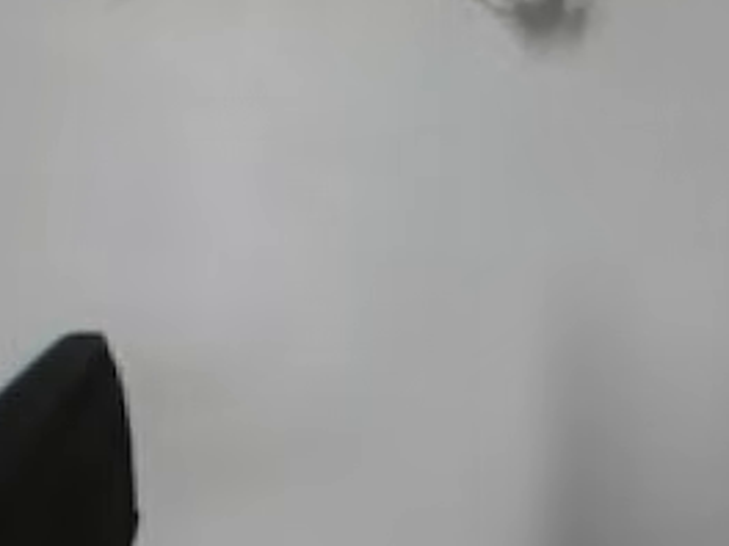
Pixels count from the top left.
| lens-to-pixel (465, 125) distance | 26.5 centimeters |
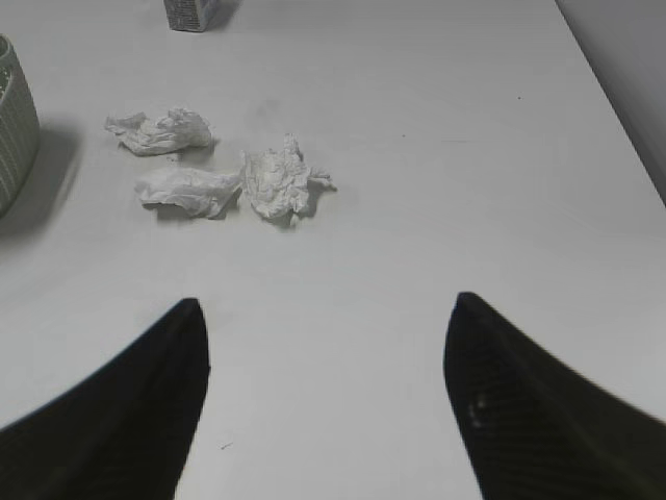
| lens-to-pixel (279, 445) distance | 30.2 centimeters |
